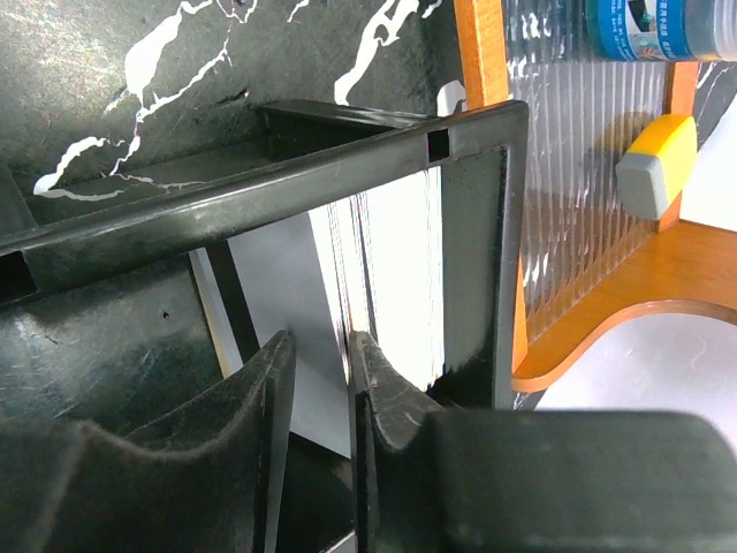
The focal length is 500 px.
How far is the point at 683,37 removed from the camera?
213 mm

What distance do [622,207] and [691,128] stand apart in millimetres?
58

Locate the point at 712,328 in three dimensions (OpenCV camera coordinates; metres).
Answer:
(0.260, 0.040, 0.387)

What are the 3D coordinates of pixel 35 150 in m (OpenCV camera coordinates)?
(-0.091, -0.034, 0.131)

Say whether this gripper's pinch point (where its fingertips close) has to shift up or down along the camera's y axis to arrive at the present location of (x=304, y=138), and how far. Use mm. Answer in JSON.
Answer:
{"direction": "up", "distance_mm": 61}

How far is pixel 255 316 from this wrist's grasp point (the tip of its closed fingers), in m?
0.023

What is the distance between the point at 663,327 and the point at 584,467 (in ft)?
1.428

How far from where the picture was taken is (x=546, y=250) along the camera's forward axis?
11.81 inches

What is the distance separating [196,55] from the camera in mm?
150

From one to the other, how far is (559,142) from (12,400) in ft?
0.880

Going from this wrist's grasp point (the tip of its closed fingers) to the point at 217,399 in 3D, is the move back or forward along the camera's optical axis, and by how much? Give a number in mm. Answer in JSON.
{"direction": "back", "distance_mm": 59}

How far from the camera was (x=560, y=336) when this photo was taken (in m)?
0.302

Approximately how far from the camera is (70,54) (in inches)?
5.10

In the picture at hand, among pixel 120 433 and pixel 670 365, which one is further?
pixel 670 365

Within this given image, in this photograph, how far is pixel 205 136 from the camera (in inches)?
6.28

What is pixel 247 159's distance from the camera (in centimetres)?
15.1

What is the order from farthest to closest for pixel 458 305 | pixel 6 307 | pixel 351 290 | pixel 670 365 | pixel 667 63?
pixel 670 365 > pixel 667 63 > pixel 458 305 > pixel 351 290 > pixel 6 307

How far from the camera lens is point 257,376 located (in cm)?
10.3

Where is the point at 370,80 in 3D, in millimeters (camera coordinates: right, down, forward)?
(0, -75, 193)

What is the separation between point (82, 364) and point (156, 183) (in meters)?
0.071

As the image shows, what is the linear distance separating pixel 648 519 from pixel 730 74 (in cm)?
48.9

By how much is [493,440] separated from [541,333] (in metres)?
0.292

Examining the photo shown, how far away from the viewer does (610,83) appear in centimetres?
28.1

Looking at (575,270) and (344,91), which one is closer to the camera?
(344,91)

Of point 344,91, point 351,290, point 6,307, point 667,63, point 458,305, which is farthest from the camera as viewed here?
point 667,63

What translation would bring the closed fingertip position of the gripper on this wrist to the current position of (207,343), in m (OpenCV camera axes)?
(-0.046, 0.006, 0.036)

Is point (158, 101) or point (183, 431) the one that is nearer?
point (183, 431)
